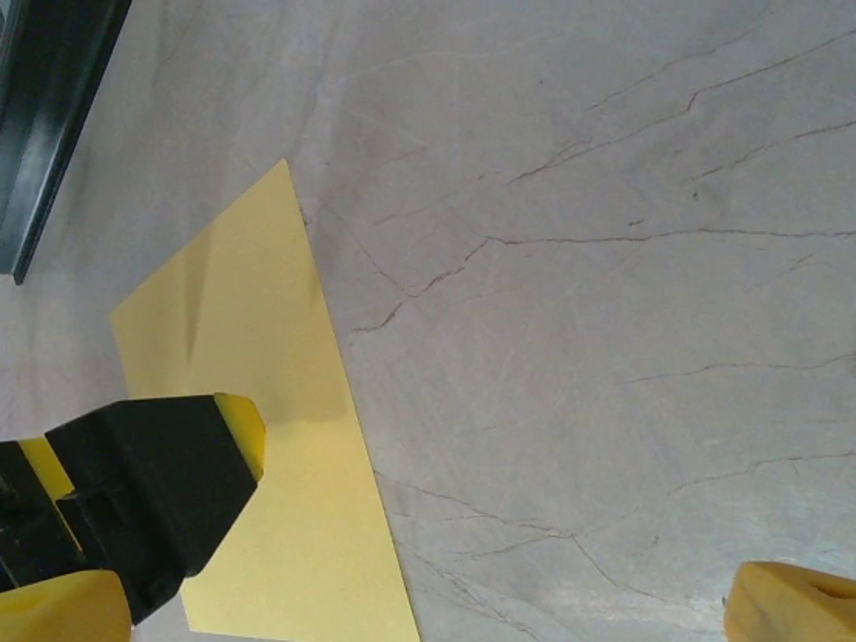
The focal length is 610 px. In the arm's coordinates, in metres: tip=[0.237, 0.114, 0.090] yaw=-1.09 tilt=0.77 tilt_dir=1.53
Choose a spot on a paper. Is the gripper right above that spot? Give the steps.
Paper: pixel (232, 317)
Spot straight below the gripper: (631, 482)
Offset right in the picture ≈ -0.180 m
Offset up in the picture ≈ 0.043 m
Picture right, in the arm's axes = (cos(yaw), sin(yaw)) = (cos(-1.09), sin(-1.09)) = (0.462, -0.887)
Picture up, in the arm's axes = (-sin(yaw), cos(yaw)) = (0.887, 0.462)
Move = offset right * picture right + offset up * picture up = -0.180 * (0.462, -0.887) + 0.043 * (0.887, 0.462) = (-0.045, 0.180) m
Goal = tip + move = (0.237, 0.114) + (-0.045, 0.180) = (0.192, 0.294) m
Length of the move = sqrt((-0.045)^2 + 0.180^2) = 0.186 m
Lined up (within 0.02 m)? 0.186 >= 0.02, so no
